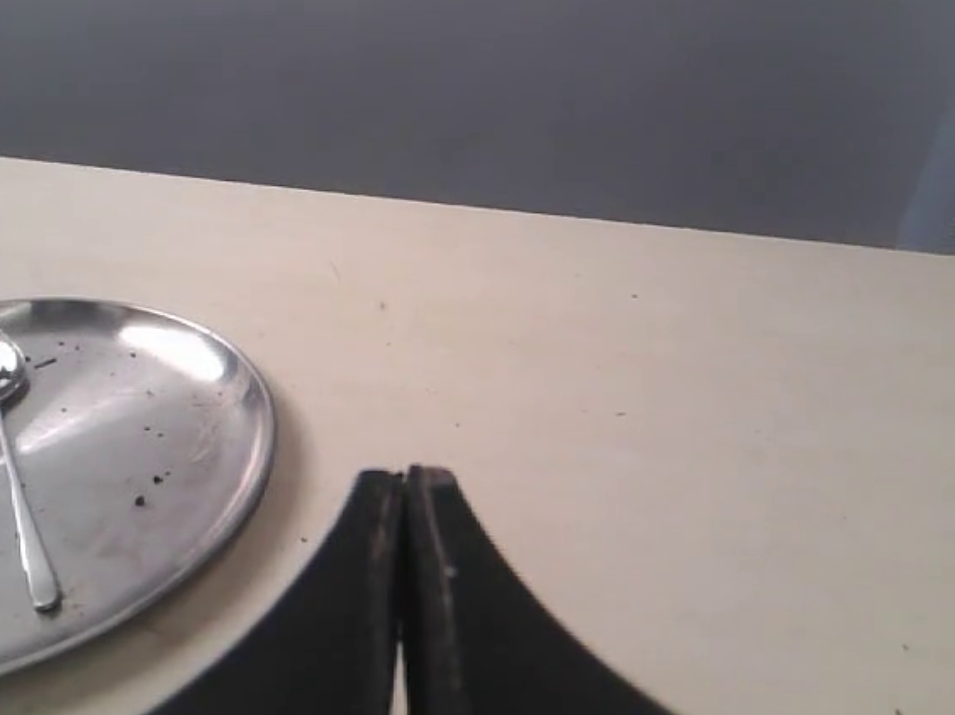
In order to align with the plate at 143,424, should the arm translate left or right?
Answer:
left
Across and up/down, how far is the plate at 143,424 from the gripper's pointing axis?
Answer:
0.128 metres left / 0.128 metres down
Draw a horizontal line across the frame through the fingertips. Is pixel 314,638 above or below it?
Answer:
below
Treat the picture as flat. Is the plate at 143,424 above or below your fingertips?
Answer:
above
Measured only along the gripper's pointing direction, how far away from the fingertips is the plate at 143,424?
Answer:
0.267 metres
